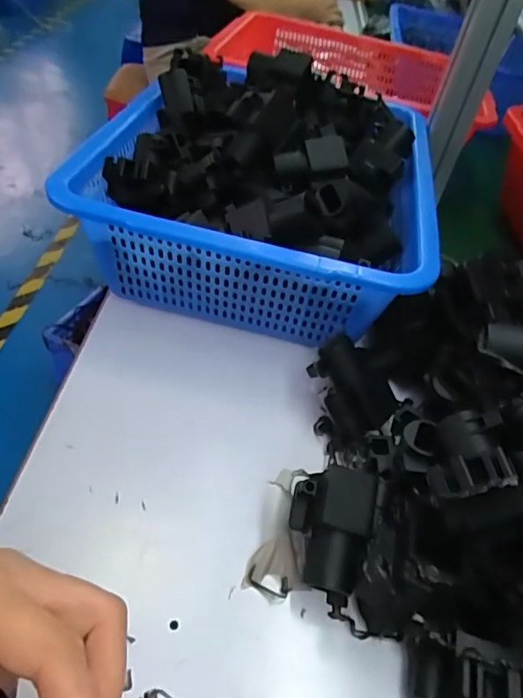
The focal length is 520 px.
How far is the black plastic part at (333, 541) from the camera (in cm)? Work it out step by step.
Opposite edges: (365, 471), (336, 617)
Actual span ≈ 9.1 cm
Apparent span = √((365 - 336)² + (617 - 471)²) = 149 px
Depth = focal length × actual span / apparent span = 520 × 9.1 / 149 = 31.8 cm
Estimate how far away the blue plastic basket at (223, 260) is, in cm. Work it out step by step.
Opposite edges: (46, 196), (437, 228)
Actual span ≈ 38.9 cm
Apparent span = √((437 - 46)² + (228 - 196)²) = 392 px
Depth = focal length × actual span / apparent span = 520 × 38.9 / 392 = 51.6 cm
